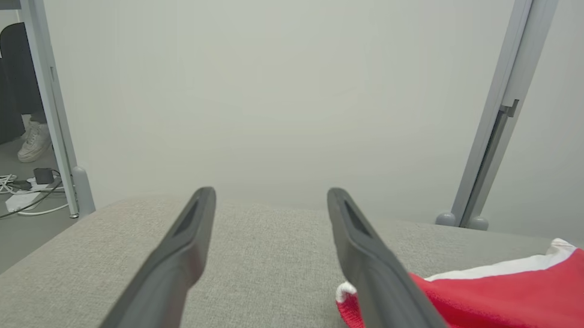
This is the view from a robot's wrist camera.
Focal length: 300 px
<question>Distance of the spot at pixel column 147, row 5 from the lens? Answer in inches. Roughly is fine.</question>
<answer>25</answer>
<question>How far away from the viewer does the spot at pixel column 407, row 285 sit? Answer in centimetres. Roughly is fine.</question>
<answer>7</answer>
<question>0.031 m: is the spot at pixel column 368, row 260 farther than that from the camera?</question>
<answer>Yes.</answer>
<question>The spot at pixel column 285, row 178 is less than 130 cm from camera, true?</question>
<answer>Yes.</answer>
